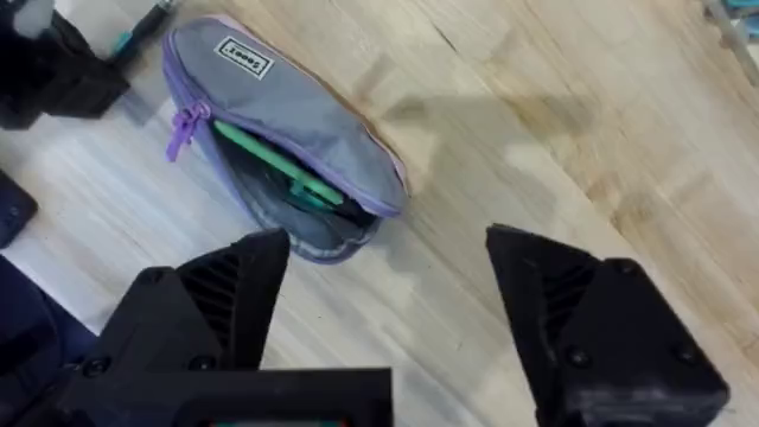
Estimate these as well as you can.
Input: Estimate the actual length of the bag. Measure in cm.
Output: 20.1 cm
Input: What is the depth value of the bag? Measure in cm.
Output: 30.8 cm
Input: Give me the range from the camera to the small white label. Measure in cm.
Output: 32.1 cm
